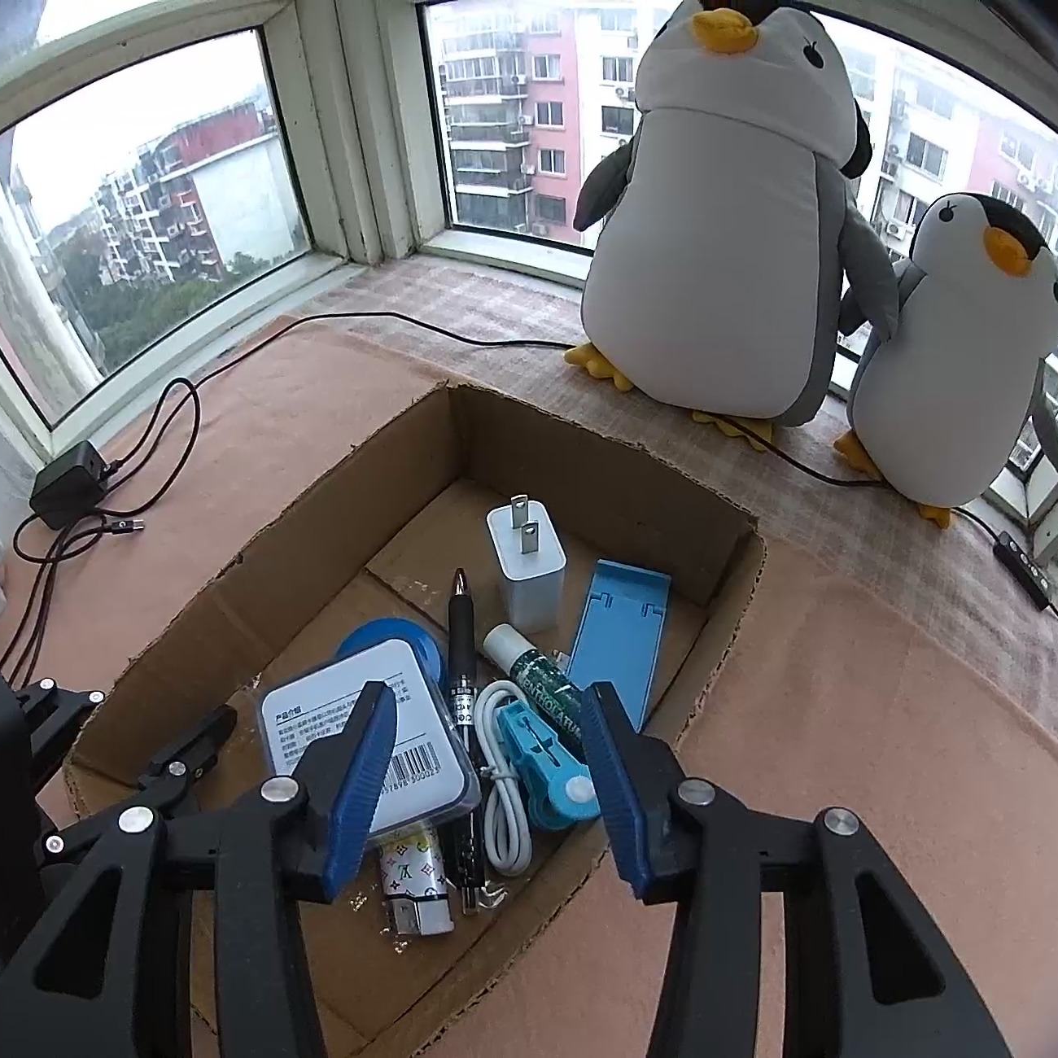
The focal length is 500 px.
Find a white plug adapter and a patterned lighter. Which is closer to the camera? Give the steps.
White plug adapter: at (526, 570), depth ~ 18.6 cm
Patterned lighter: at (411, 878), depth ~ 15.5 cm
Compare the depths: 15.5 < 18.6
Answer: patterned lighter
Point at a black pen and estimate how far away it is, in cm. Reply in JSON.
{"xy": [461, 651], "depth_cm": 20.9}
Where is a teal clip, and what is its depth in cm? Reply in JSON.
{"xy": [550, 772], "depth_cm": 16.0}
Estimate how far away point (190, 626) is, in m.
0.181
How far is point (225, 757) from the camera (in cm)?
19.8
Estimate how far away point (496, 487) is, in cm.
26.9
